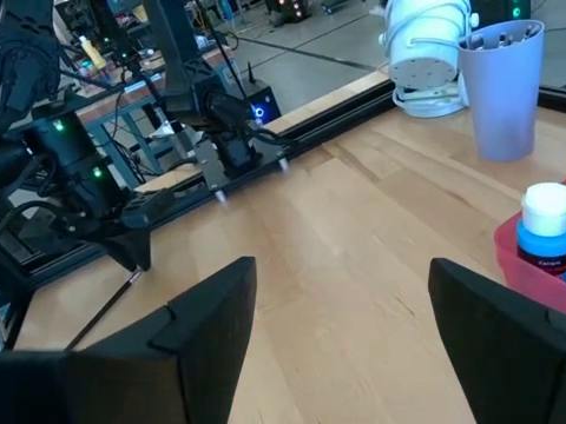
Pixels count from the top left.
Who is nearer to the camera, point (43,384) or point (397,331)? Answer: Point (43,384).
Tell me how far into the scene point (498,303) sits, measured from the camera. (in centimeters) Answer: About 7.3 cm.
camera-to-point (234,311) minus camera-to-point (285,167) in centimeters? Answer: About -49.5 cm.
